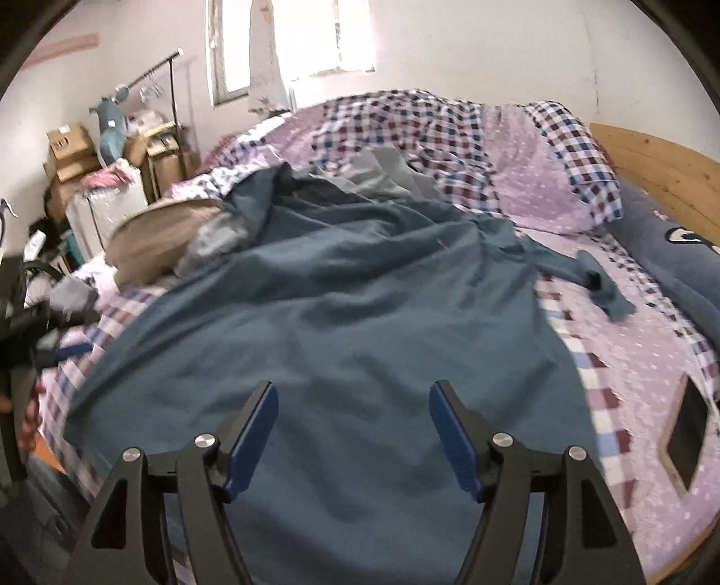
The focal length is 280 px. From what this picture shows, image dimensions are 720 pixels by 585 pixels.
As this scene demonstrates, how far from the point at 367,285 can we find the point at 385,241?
7.6cm

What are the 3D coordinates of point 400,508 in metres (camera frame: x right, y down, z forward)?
(0.027, 0.118, 0.135)

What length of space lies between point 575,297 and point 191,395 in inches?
18.97

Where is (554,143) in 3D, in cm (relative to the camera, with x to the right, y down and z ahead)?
(53.8, -45.6, 49.7)

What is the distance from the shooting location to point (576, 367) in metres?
0.195

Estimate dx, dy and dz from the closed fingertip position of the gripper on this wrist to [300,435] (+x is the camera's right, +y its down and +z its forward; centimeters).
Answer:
(-3.8, 4.7, 4.5)

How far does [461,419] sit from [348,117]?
0.952 m

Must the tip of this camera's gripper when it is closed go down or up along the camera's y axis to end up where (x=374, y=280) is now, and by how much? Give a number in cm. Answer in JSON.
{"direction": "up", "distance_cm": 7.5}

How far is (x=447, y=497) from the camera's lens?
13.8 cm

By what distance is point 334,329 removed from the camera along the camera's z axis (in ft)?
0.839

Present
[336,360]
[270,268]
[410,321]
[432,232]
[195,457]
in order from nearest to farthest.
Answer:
[195,457]
[336,360]
[410,321]
[270,268]
[432,232]

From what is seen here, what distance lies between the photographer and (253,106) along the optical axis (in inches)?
38.35

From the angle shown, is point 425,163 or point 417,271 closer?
point 417,271

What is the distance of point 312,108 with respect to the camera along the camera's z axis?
0.798 metres

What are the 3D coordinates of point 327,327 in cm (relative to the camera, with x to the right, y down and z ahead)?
(-2.6, 1.4, 25.7)

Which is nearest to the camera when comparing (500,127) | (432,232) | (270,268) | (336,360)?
(336,360)

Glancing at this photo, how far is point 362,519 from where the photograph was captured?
130 millimetres

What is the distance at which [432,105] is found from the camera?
733mm

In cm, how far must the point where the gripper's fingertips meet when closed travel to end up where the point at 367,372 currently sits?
8.5

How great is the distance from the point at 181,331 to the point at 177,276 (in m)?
0.211

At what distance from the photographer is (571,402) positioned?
0.548ft

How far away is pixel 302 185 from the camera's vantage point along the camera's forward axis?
0.496 metres

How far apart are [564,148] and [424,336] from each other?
2.304 feet

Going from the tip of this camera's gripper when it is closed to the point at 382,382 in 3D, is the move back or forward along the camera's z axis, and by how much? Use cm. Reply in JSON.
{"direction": "forward", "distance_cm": 7.7}

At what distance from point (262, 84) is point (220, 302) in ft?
4.132

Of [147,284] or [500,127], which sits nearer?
[147,284]

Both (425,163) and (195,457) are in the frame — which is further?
(425,163)
